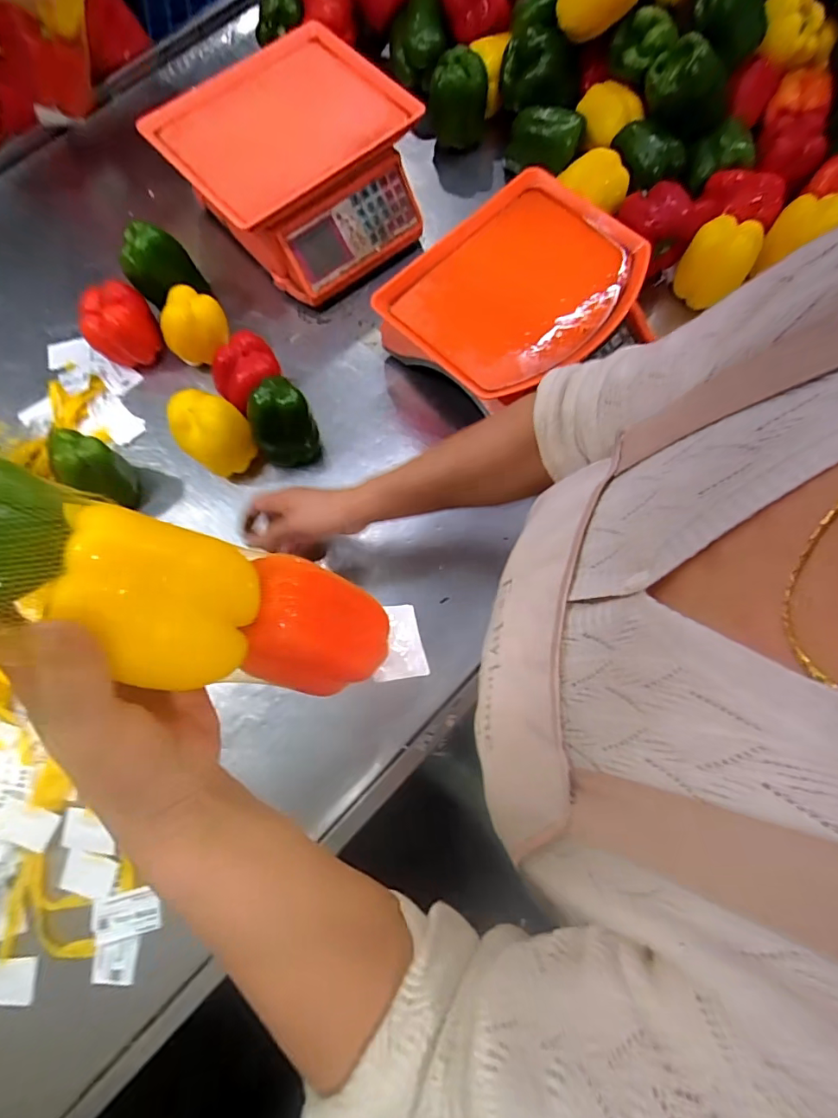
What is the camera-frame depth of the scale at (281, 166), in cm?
68.0
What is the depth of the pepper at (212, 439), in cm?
59.4
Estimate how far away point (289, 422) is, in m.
0.561
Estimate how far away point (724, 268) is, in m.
0.618
